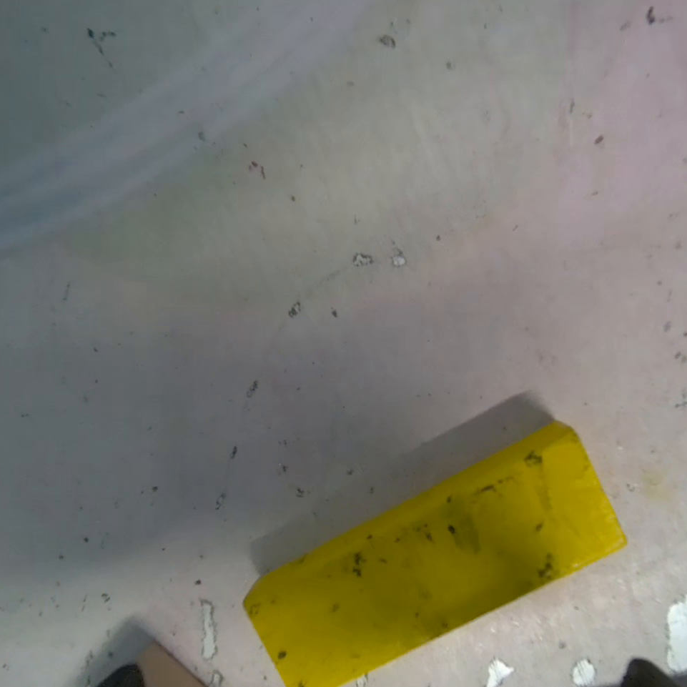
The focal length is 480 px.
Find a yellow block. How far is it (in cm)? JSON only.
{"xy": [515, 522], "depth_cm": 11.4}
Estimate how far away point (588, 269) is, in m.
0.118
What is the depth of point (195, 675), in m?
0.137
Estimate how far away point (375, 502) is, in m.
0.128
